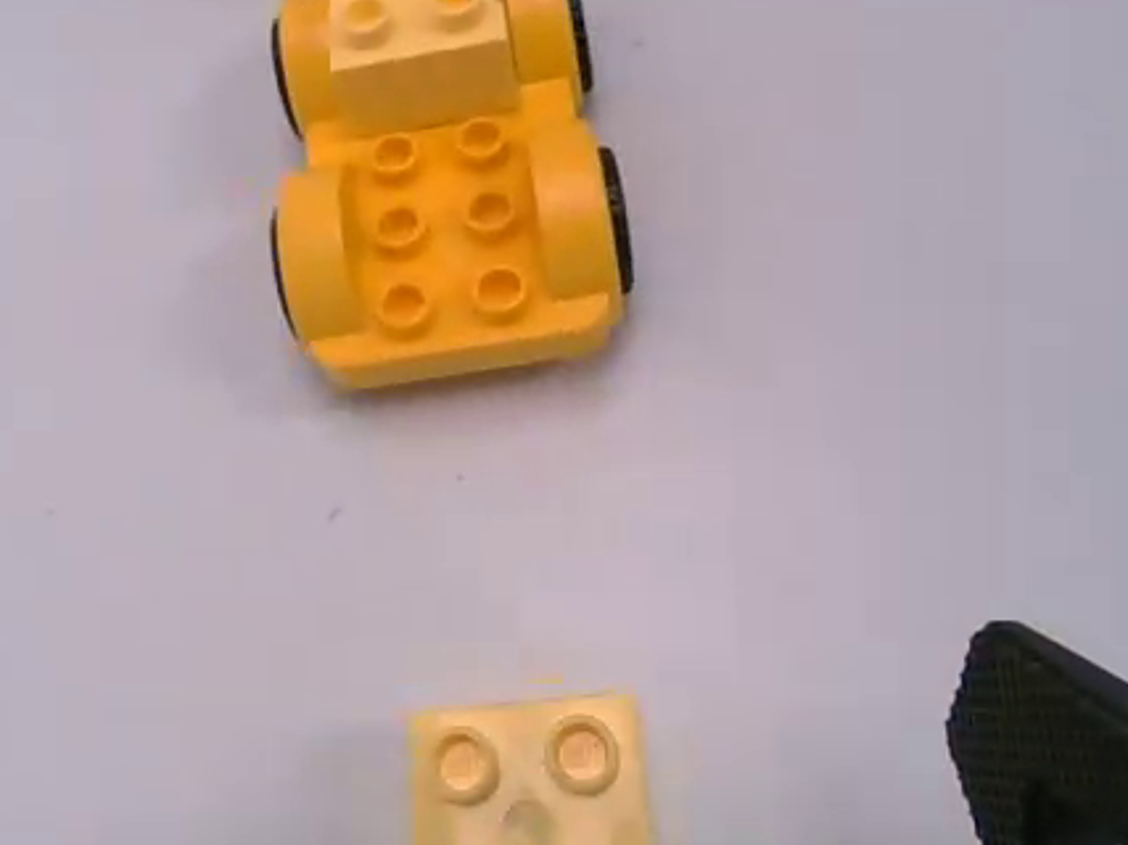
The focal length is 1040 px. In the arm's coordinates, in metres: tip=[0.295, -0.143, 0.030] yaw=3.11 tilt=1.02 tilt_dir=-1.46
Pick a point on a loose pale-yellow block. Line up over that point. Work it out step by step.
Loose pale-yellow block: pixel (529, 822)
Going straight down, the gripper lands at: (549, 761)
Gap right in the image ≈ -0.003 m
Gap up in the image ≈ -0.007 m
Image right, in the arm's axes = (cos(yaw), sin(yaw)) = (cos(3.11), sin(3.11)) = (-1.000, 0.032)
Image up, in the arm's axes = (-sin(yaw), cos(yaw)) = (-0.032, -1.000)
Move = gap right × image right + gap up × image up = -0.003 × (-1.000, 0.032) + (-0.007) × (-0.032, -1.000) = (0.003, 0.007) m
Target = tip + move = (0.295, -0.143) + (0.003, 0.007) = (0.298, -0.136) m
Distance to move = √(0.003² + 0.007²) = 0.008 m
Lined up before moving (within 0.02 m)? 0.008 < 0.02, so yes
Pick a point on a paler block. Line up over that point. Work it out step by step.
Paler block: pixel (423, 67)
Going straight down, the gripper lands at: (549, 761)
Gap right in the image ≈ -0.012 m
Gap up in the image ≈ 0.109 m
Image right, in the arm's axes = (cos(yaw), sin(yaw)) = (cos(3.11), sin(3.11)) = (-1.000, 0.032)
Image up, in the arm's axes = (-sin(yaw), cos(yaw)) = (-0.032, -1.000)
Move = gap right × image right + gap up × image up = -0.012 × (-1.000, 0.032) + 0.109 × (-0.032, -1.000) = (0.009, -0.109) m
Target = tip + move = (0.295, -0.143) + (0.009, -0.109) = (0.304, -0.252) m
Distance to move = √(0.009² + (-0.109)²) = 0.109 m
Lined up before moving (within 0.02 m)? 0.109 ≥ 0.02, so no
